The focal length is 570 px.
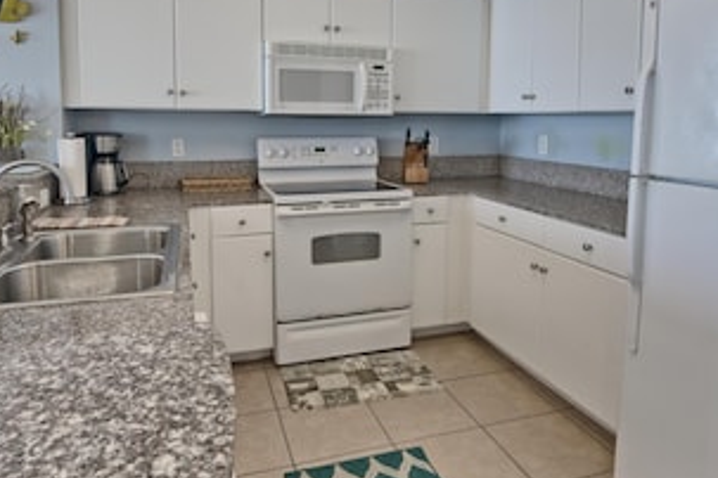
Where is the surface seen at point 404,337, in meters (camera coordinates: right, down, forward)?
(0.24, 0.50, 3.11)

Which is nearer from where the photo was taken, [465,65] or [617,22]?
[617,22]

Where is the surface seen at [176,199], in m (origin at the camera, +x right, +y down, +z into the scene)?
(-0.90, -0.21, 2.80)

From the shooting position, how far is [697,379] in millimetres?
1572

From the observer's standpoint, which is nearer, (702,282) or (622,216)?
(702,282)

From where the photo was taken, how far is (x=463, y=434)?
240 cm

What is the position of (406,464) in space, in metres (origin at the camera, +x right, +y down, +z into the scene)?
(0.18, 0.81, 2.21)

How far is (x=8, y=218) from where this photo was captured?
208cm

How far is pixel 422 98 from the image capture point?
3.24 m

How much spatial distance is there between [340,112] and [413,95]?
496 millimetres

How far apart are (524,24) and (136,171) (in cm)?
225

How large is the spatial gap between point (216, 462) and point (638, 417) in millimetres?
1599

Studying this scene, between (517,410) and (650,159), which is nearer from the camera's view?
(650,159)

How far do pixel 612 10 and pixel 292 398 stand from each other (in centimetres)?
221

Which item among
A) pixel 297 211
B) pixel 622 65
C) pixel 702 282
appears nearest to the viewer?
pixel 702 282

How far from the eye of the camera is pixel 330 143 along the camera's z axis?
3233 mm

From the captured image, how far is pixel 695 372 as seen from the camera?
158 centimetres

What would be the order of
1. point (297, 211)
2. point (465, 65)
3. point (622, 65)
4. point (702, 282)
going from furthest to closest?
point (465, 65), point (297, 211), point (622, 65), point (702, 282)

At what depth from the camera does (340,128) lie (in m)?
3.35

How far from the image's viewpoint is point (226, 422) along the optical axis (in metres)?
0.64

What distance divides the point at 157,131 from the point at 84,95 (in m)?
0.44

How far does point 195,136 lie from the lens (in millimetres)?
3137

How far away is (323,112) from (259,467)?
171 cm
